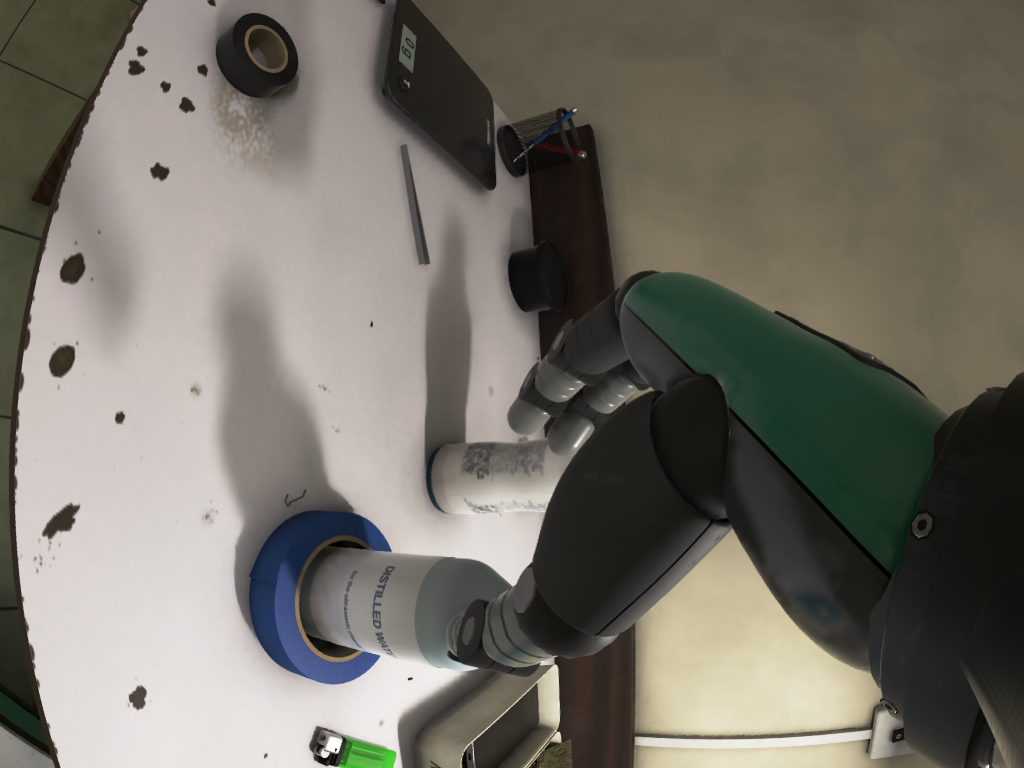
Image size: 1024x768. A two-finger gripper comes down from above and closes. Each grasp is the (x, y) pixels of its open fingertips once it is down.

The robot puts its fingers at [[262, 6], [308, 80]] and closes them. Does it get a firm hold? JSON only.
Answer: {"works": false, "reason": "slips"}

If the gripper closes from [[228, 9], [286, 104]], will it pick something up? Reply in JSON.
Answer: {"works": true}

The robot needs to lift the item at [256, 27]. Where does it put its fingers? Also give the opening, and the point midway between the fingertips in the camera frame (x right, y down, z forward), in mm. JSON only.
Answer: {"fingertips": [[221, 16], [285, 100]], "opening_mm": 83, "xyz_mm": [-180, -226, 268]}

